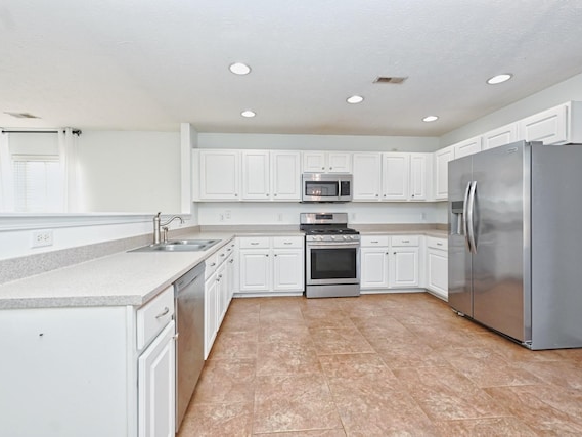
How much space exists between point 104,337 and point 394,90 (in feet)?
9.88

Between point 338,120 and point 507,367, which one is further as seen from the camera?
point 338,120

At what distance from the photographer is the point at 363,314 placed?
3176 millimetres

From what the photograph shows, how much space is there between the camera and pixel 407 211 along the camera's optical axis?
4522mm

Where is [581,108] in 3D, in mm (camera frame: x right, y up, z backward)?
(2395, 903, -2302)

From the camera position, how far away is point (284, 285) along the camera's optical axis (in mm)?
3785

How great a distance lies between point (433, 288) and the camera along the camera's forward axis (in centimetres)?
379

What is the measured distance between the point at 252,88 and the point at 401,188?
264 centimetres

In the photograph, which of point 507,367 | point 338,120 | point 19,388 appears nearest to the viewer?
point 19,388

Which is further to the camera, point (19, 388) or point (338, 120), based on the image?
point (338, 120)

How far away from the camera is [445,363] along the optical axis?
215cm

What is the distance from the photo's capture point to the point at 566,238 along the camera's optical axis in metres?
2.36

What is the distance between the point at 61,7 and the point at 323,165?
10.1 ft

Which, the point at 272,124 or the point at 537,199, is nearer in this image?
the point at 537,199

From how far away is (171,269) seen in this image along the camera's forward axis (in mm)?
1409

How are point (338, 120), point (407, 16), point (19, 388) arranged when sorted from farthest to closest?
point (338, 120), point (407, 16), point (19, 388)

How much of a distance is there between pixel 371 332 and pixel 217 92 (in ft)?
9.30

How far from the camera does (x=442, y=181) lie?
3.93 m

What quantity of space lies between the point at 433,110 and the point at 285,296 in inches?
118

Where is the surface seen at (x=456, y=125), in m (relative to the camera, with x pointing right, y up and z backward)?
(2.37, 1.33, -3.97)

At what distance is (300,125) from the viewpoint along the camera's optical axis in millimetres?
3870

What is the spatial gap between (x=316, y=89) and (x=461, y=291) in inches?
104

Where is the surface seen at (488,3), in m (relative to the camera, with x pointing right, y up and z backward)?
(1.14, 1.25, -1.61)
